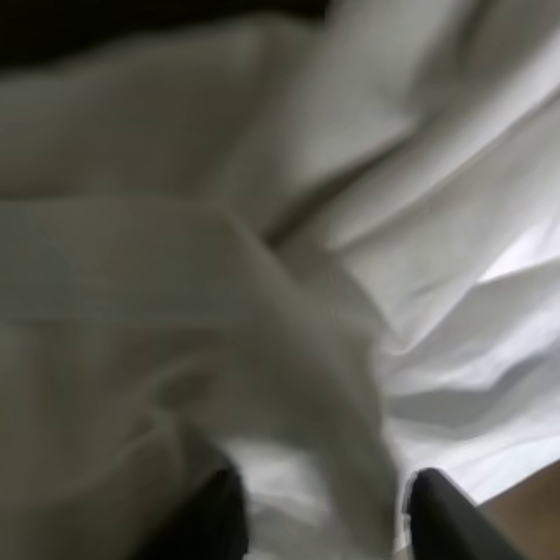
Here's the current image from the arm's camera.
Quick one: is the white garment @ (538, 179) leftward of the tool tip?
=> Nope.
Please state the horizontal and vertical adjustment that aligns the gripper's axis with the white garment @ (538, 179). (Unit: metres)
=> 0.043 metres right, then 0.046 metres up.
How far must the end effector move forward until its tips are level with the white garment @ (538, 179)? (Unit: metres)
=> About 0.040 metres.
